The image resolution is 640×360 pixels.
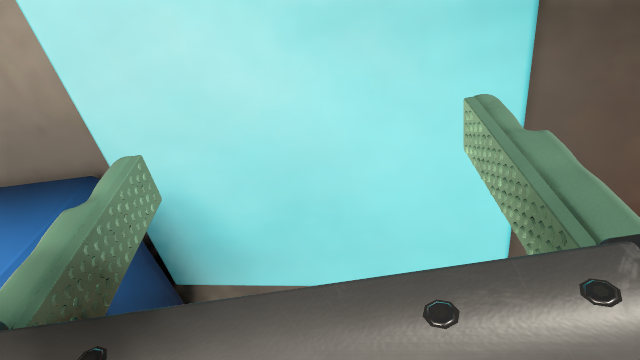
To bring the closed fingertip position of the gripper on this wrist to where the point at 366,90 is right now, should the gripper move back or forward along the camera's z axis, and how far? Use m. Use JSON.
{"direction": "forward", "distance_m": 0.093}

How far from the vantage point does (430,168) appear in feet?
0.891

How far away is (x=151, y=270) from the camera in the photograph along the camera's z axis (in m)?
0.375

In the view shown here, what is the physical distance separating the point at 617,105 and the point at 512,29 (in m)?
0.079

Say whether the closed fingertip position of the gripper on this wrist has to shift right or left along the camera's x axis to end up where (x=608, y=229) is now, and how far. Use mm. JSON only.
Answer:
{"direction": "right", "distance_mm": 60}

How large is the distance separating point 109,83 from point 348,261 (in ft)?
0.681

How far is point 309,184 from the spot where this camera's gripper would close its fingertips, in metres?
0.143

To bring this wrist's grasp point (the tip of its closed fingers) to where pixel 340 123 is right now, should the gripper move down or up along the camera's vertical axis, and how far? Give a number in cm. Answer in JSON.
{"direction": "up", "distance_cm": 2.4}

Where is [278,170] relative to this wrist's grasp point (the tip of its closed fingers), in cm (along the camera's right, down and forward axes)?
(-2.2, 0.4, 13.9)

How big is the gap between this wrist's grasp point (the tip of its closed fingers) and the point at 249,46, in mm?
114

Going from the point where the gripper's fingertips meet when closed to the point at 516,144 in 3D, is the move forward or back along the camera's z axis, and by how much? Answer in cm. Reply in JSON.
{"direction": "back", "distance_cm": 4.0}

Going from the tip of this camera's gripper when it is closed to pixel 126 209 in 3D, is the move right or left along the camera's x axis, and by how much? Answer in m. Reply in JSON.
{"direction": "left", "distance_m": 0.055}

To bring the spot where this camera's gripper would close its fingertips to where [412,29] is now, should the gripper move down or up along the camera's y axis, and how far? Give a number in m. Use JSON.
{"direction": "up", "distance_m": 0.067}

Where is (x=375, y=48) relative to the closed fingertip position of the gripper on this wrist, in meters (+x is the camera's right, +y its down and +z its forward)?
(0.035, -0.060, 0.078)

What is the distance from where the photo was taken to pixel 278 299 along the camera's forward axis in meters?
0.066

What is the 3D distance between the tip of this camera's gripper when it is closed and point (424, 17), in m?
0.112

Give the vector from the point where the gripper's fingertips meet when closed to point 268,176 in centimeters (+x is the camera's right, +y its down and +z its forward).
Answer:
(-2.9, 0.8, 14.3)

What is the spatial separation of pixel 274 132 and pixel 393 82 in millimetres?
80

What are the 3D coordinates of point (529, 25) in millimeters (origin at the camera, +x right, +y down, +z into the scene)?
(103, -76, 212)

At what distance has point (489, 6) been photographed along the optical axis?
0.209 metres
